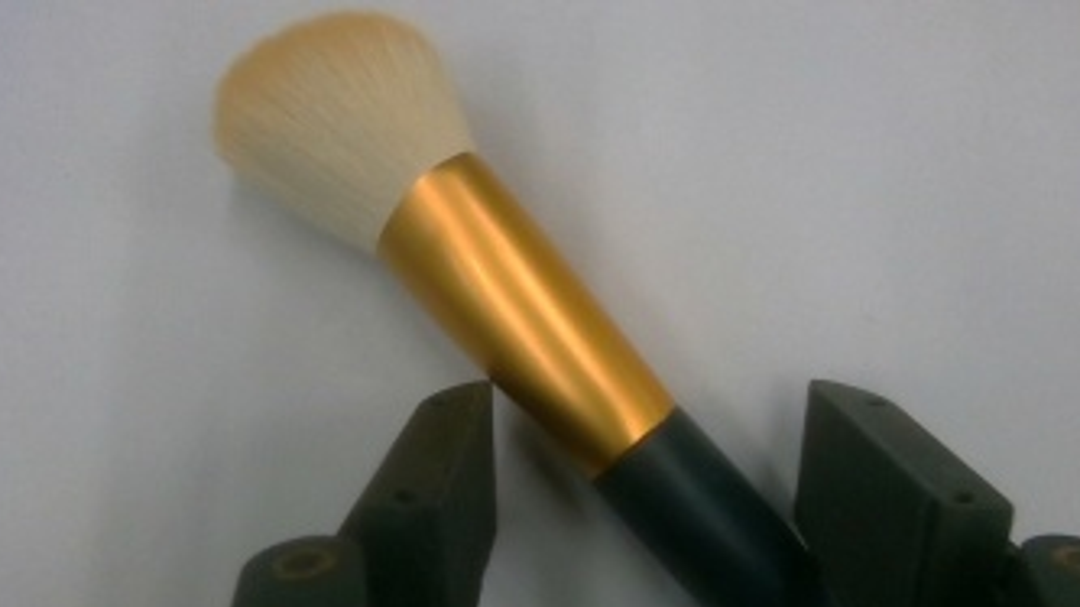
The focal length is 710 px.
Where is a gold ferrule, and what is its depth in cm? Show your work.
Pixel: (471, 254)
Endpoints: (412, 185), (633, 444)
Size in pixels = √((633 − 412)² + (444 − 185)²) = 340 px
Real size ≈ 4.2 cm
Depth = focal length × real size ÷ size in pixels = 710 × 4.2 ÷ 340 = 8.8 cm
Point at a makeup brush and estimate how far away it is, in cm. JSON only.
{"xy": [342, 131], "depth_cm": 8.8}
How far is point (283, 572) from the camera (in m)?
0.061
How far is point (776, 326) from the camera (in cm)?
11.7
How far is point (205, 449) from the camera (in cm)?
11.4
